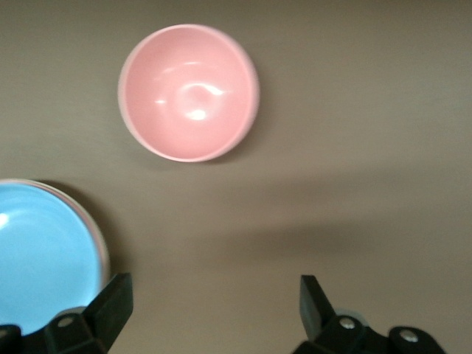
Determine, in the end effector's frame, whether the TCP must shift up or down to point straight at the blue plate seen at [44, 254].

down

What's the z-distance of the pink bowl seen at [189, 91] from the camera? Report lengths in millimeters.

328 mm

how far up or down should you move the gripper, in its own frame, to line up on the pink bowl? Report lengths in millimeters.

139 mm up

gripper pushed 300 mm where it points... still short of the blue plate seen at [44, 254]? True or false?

false

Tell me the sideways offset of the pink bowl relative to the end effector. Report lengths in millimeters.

43 mm left

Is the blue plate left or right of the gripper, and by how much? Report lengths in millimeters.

223 mm left

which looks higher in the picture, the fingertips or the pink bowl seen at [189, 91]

the pink bowl seen at [189, 91]

